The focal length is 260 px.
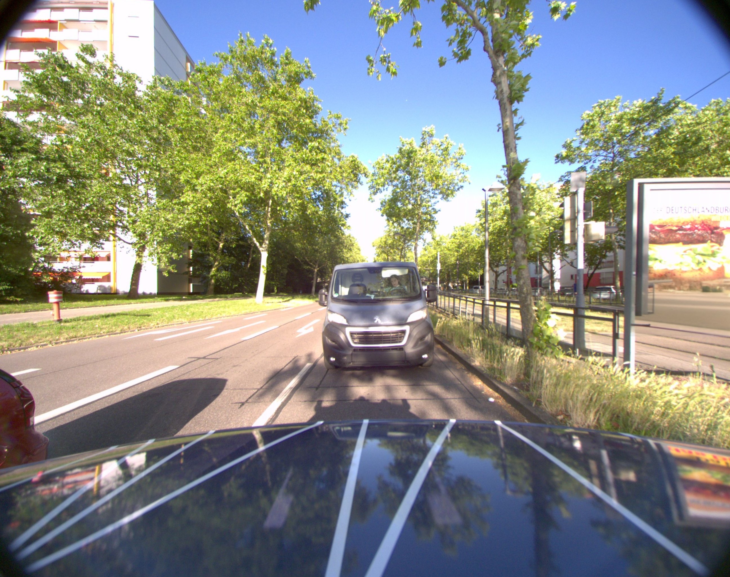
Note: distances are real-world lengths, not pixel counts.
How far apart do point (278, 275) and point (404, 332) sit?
46.0 m

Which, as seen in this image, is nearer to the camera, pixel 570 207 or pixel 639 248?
pixel 639 248

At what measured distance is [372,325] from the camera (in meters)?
4.24

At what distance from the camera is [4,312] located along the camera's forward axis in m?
12.1

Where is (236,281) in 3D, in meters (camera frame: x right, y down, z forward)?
(-18.72, -1.45, 37.00)

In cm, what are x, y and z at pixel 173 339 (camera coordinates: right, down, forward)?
(-711, 176, 943)

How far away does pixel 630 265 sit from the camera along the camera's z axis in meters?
3.25

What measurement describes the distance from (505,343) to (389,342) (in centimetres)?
393

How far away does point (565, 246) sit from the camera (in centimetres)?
581

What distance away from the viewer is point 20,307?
13214mm

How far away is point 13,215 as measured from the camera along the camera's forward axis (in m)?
14.0

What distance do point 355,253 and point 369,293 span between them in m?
47.1

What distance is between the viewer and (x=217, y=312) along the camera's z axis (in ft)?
53.7

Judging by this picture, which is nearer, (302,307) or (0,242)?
(0,242)

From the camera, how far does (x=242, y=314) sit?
1726cm

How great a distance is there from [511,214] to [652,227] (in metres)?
1.66

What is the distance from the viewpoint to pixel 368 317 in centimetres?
440

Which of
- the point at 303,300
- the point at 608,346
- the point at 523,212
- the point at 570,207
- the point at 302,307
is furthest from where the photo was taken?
the point at 303,300

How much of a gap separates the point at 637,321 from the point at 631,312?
129 mm

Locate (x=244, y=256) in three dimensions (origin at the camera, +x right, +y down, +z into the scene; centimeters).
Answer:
(-1829, -527, 3852)

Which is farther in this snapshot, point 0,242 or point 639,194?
point 0,242

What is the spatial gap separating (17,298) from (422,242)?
101ft

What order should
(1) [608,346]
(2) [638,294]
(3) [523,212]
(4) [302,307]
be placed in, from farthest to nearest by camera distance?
(4) [302,307] → (1) [608,346] → (3) [523,212] → (2) [638,294]
